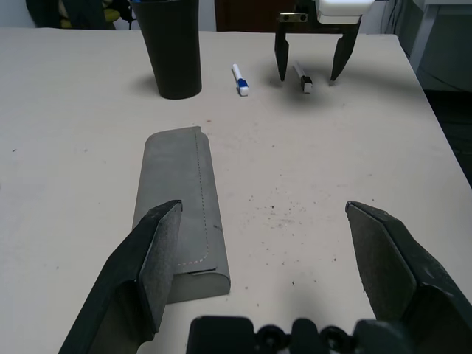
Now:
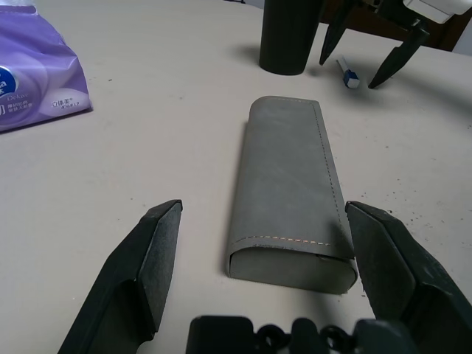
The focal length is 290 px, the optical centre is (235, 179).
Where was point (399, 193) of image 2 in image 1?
[280, 188]
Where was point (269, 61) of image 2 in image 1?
[167, 89]
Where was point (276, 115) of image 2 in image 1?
[161, 151]
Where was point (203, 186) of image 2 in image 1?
[107, 233]
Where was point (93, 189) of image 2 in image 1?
[4, 268]
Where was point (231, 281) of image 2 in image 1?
hidden
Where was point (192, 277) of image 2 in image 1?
hidden
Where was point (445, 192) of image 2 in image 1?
[320, 175]
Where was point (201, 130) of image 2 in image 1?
[105, 179]
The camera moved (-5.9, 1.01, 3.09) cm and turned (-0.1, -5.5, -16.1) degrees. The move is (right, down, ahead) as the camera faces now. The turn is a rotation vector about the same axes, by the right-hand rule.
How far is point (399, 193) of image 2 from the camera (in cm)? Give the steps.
In image 1: (280, 188)
Lens distortion: small
Corrected for the turn = (280, 188) rotated by (0.1, 5.5, 16.1) degrees = (304, 204)
Shift in x = 304 - 399 = -95 px
Pixels from centre = 304 - 235 = 69 px
Depth = (focal length * move right - pixels from centre * move ahead) / shift = (290 * (-5.9) - 69 * 3.09) / (-95) = (-1711 - 213.21) / (-95) = -1924.21 / (-95) = 20.3 cm
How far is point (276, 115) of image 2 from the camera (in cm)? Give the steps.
In image 1: (161, 151)
Lens distortion: small
Corrected for the turn = (161, 151) rotated by (0.1, 5.5, 16.1) degrees = (200, 136)
Shift in x = 200 - 276 = -76 px
Pixels from centre = 200 - 235 = -35 px
Depth = (focal length * move right - pixels from centre * move ahead) / shift = (290 * (-5.9) - (-35) * 3.09) / (-76) = (-1711 - (-108.15)) / (-76) = -1602.85 / (-76) = 21.1 cm
